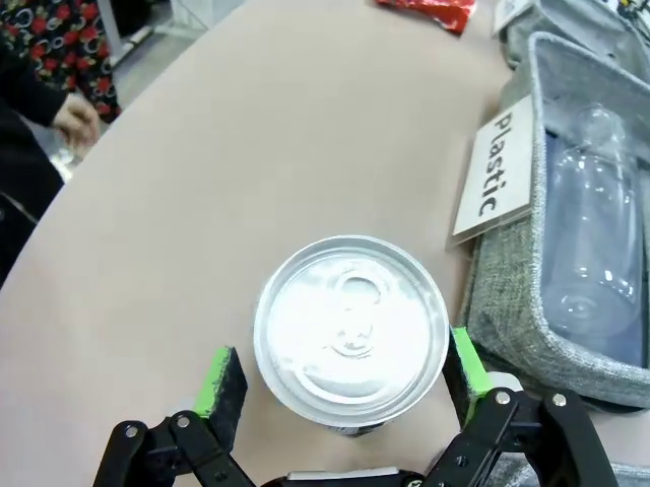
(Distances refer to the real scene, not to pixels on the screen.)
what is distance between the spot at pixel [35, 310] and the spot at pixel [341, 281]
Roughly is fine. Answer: 0.23 metres.
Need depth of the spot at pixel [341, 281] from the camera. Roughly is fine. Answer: 0.10 metres.
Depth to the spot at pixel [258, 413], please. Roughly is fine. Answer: 0.20 metres.
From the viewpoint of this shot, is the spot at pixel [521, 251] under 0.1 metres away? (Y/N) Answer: N.
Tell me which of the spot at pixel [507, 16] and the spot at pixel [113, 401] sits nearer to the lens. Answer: The spot at pixel [113, 401].
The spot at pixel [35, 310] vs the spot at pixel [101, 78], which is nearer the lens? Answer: The spot at pixel [35, 310].
